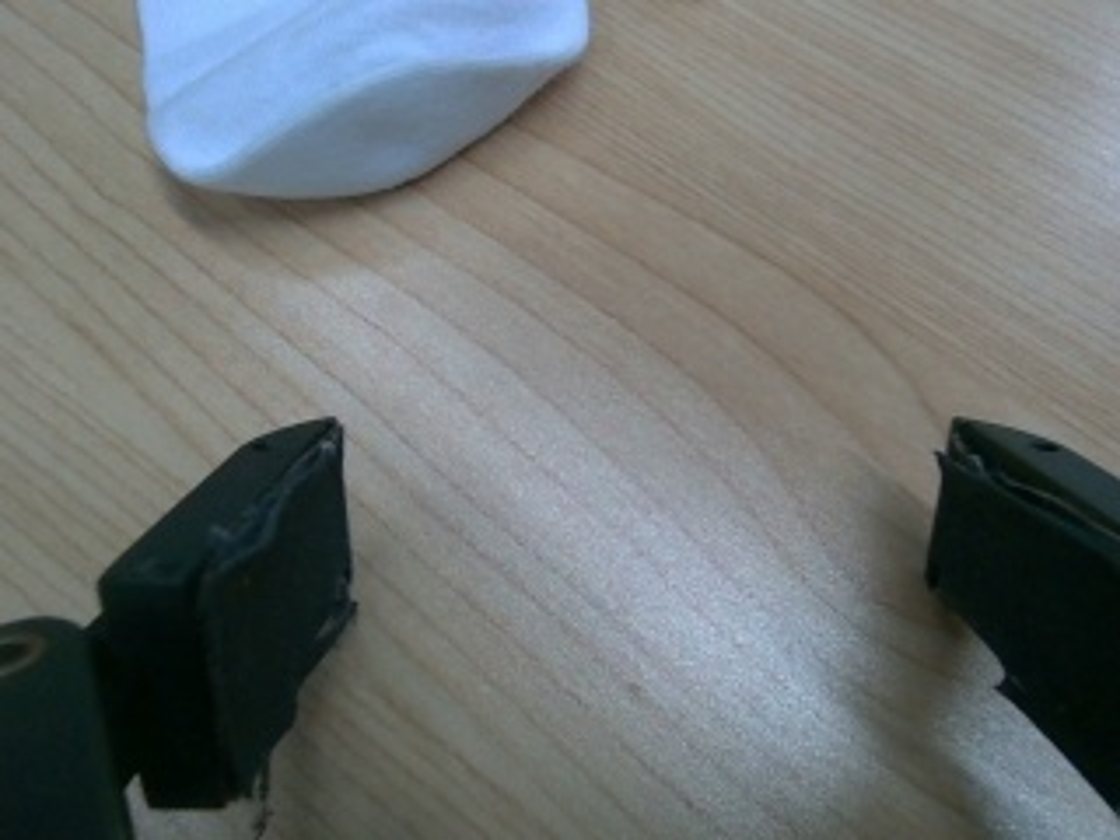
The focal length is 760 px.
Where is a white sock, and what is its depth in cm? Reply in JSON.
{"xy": [320, 96], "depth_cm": 12.0}
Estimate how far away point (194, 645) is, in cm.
6.0
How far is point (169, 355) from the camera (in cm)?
11.9
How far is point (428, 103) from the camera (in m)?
0.126
